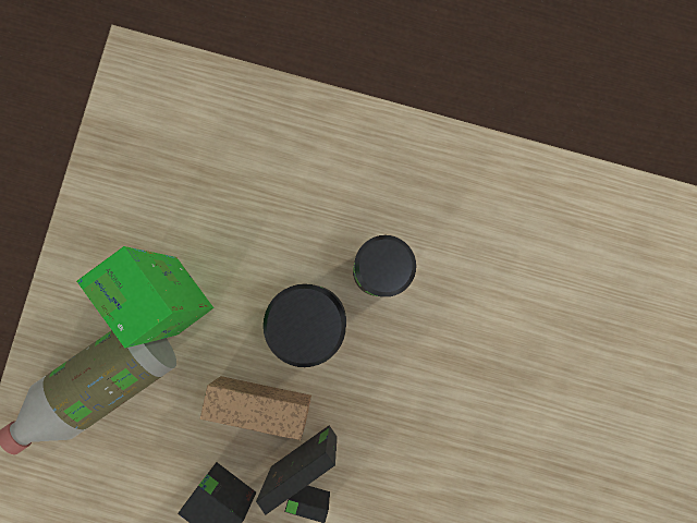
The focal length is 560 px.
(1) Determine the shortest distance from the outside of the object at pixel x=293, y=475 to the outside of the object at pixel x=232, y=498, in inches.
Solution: 1.1
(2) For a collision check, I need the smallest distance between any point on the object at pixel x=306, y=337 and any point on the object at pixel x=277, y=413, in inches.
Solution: 1.6
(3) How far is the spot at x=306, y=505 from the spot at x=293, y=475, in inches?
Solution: 2.6
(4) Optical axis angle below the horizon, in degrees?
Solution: 87
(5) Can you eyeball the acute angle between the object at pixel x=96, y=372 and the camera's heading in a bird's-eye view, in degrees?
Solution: 53
